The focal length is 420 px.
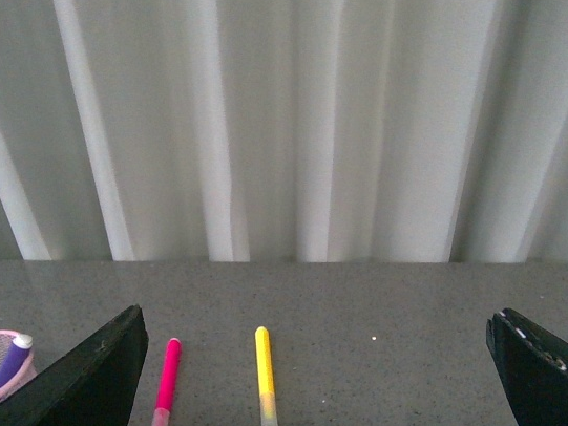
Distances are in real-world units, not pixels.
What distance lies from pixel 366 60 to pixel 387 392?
0.392 m

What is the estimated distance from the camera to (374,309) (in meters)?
0.549

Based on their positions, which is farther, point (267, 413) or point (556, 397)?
point (267, 413)

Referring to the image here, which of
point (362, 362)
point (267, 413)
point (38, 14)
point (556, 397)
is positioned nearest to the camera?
point (556, 397)

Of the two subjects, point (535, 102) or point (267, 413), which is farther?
point (535, 102)

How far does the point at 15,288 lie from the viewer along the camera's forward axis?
59.1cm

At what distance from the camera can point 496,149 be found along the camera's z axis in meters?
0.597

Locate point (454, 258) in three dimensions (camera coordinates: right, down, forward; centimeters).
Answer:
(28.1, 7.6, 69.1)

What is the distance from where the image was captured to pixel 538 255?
68.8cm

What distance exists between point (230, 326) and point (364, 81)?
356 millimetres

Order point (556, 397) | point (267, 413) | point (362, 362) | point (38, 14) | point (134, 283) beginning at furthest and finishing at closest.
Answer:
point (134, 283) → point (38, 14) → point (362, 362) → point (267, 413) → point (556, 397)

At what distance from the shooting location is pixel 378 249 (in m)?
0.678

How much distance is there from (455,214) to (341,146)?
0.200 metres

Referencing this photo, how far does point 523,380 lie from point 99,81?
54.7 cm

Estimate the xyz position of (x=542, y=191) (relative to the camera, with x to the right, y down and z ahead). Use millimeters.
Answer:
(363, -30, 590)

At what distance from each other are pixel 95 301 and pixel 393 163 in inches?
18.12

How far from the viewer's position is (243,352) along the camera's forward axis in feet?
1.576

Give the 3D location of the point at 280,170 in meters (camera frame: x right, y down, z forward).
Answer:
(-0.005, -0.061, 0.610)

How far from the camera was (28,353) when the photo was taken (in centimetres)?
34.9

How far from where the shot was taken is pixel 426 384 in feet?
1.436

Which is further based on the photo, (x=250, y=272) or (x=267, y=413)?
(x=250, y=272)

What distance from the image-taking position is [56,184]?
2.049ft

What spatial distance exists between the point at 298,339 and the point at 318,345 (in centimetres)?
2.5
